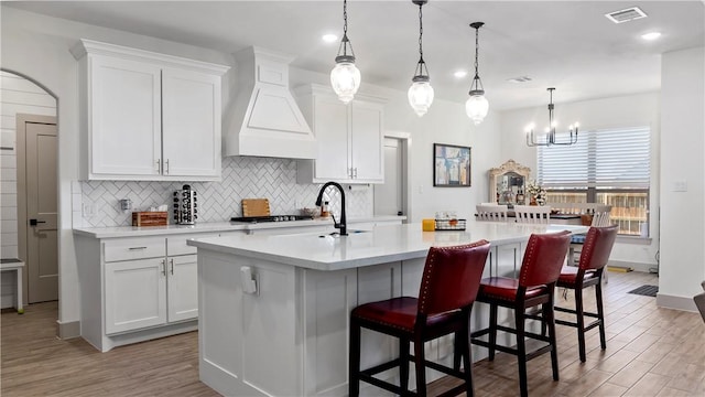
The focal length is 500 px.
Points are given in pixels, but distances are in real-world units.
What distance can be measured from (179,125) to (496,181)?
5777 millimetres

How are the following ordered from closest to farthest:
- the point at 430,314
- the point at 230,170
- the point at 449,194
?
the point at 430,314
the point at 230,170
the point at 449,194

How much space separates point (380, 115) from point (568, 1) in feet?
9.37

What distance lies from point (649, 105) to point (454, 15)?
478 cm

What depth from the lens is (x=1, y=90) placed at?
534 centimetres

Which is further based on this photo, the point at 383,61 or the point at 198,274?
the point at 383,61

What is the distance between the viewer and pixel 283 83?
5184 millimetres

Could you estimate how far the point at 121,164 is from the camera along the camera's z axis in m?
4.14

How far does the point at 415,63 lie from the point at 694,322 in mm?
3684

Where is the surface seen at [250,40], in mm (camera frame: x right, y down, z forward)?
(-956, -1483, 4680)

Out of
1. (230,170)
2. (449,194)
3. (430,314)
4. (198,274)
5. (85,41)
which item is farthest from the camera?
(449,194)

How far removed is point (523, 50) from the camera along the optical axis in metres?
5.02

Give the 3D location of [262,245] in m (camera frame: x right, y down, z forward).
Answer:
(-0.49, 0.26, 2.72)

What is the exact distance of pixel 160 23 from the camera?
421 centimetres

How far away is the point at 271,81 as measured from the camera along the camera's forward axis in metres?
5.07

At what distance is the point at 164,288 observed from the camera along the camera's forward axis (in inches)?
162

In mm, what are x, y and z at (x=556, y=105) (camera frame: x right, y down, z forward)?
(3348, -1525, 8172)

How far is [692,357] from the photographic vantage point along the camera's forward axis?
359 cm

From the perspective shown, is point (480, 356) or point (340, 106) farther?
point (340, 106)

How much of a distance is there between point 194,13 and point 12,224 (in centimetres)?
334

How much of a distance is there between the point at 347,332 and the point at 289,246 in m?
0.55

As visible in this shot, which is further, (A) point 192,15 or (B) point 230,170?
(B) point 230,170

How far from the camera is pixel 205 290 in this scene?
120 inches
